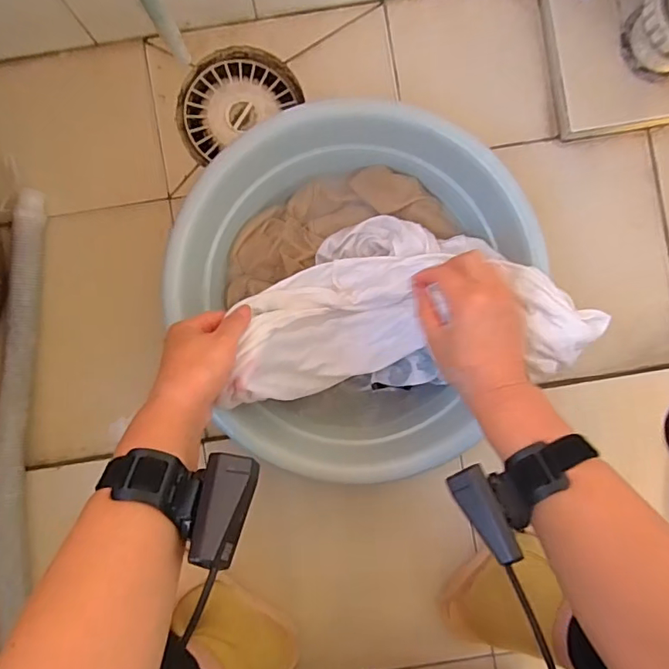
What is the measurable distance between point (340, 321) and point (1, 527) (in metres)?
0.455

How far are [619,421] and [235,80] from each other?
0.637 meters

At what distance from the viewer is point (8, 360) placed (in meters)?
0.595

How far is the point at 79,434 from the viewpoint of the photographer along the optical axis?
63.0cm

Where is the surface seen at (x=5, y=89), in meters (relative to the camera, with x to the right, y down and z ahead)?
(-0.406, -0.303, 0.626)

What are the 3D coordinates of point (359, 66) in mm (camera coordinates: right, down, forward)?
(32, -337, 640)

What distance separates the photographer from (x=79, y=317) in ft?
2.065

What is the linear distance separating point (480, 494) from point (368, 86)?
513 millimetres

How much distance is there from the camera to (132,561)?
0.930 feet

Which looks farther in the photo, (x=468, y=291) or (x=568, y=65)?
(x=568, y=65)

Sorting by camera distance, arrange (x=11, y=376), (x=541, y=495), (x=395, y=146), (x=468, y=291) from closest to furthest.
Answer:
(x=541, y=495) < (x=468, y=291) < (x=395, y=146) < (x=11, y=376)

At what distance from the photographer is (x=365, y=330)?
537mm

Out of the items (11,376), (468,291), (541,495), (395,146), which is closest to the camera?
(541,495)

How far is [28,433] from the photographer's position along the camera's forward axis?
1.991 ft

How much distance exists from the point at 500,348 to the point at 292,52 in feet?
1.566

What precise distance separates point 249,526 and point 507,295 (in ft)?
1.309

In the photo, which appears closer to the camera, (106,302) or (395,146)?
(395,146)

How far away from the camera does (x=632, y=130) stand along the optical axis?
0.642 metres

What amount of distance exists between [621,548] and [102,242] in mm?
616

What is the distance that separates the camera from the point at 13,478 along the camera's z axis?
591mm

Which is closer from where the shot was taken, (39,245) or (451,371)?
(451,371)

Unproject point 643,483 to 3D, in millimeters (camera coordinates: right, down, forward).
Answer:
(367, 177, 601)

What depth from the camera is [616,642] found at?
28.9cm
